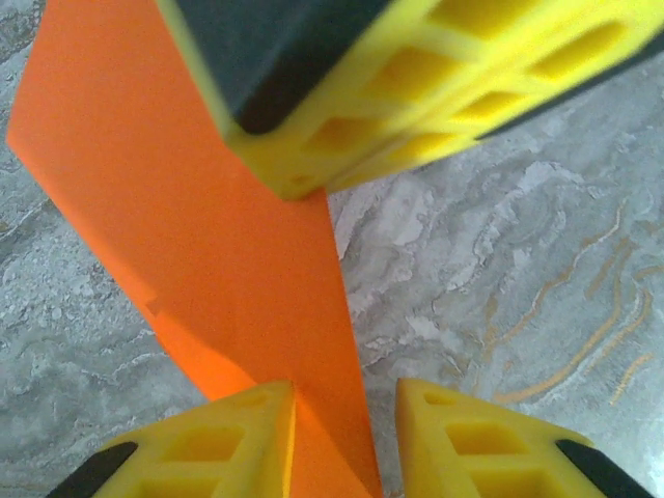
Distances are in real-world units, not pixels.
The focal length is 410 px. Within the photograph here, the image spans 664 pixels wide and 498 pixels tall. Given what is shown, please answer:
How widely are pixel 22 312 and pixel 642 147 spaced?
0.21m

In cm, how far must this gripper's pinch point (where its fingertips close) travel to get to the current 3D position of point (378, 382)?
2.7

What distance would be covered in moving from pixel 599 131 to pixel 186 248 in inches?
5.33

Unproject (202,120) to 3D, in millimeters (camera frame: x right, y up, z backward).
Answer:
(-39, 38, -119)

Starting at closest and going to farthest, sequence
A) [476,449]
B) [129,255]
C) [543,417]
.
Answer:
1. [476,449]
2. [543,417]
3. [129,255]

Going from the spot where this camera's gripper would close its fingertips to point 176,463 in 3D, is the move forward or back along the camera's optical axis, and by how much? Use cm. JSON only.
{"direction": "back", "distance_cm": 3.5}

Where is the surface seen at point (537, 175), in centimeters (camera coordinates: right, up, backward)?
(6.4, 2.3, -12.8)

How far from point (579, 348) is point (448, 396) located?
5.6cm

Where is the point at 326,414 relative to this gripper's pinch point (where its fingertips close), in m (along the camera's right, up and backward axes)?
(-0.004, -0.006, -0.007)

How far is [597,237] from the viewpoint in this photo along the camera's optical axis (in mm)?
120

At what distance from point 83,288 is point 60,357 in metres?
0.02

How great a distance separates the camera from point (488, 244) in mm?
124

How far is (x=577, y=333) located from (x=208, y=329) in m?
0.11

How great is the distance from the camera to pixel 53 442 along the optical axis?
0.417ft

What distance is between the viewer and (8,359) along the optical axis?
0.14 metres

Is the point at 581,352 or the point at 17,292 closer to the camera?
the point at 581,352

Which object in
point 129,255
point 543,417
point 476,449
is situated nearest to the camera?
point 476,449

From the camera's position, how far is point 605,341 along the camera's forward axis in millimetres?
111

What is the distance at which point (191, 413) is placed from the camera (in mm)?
73

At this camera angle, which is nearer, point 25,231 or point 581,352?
point 581,352

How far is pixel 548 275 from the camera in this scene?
0.390 feet

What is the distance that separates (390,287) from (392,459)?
48 mm

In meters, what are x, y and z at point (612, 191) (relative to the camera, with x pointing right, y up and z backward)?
(0.084, 0.018, -0.123)

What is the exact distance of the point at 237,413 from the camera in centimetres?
7.4

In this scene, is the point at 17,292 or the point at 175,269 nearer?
the point at 175,269

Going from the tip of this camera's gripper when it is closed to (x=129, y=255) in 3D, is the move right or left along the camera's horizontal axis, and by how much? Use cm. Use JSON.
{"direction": "left", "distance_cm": 7.2}

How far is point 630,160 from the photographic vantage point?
0.12 m
